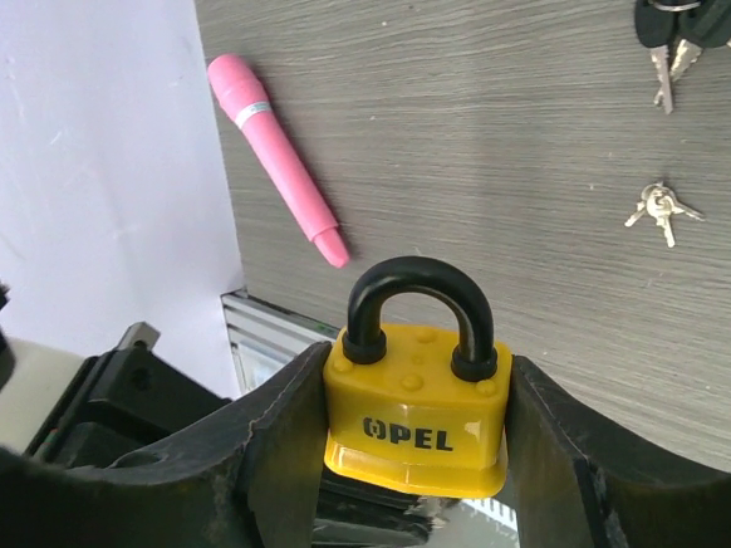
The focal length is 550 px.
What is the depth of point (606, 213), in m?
0.344
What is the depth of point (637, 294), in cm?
34.7
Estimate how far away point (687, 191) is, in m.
0.306
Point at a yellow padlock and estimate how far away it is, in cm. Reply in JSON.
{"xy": [413, 377], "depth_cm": 12.5}
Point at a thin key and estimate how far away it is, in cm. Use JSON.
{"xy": [655, 30], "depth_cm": 28.3}
